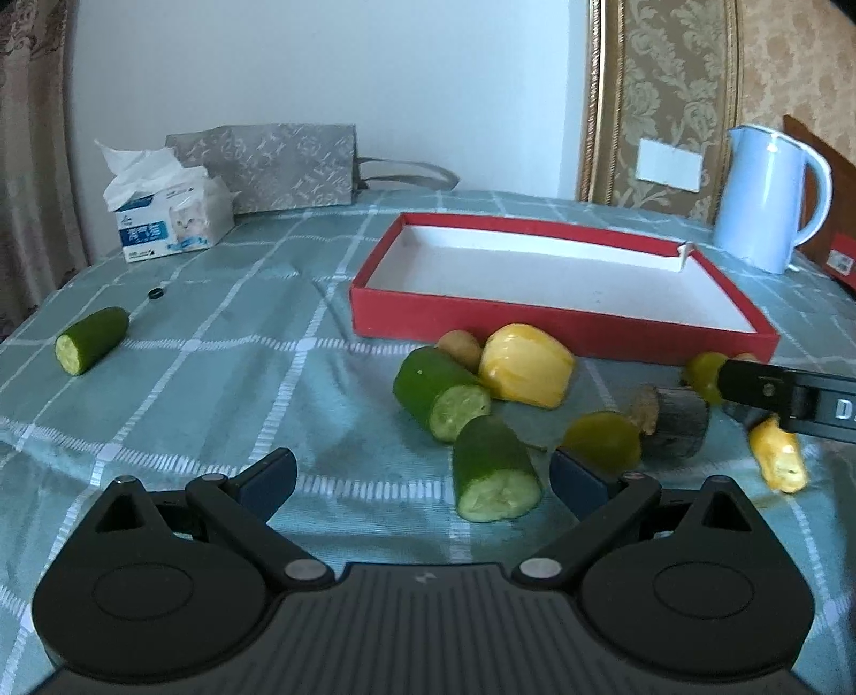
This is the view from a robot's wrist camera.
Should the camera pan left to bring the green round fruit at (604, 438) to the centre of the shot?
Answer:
no
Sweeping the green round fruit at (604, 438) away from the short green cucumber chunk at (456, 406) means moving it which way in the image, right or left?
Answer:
right
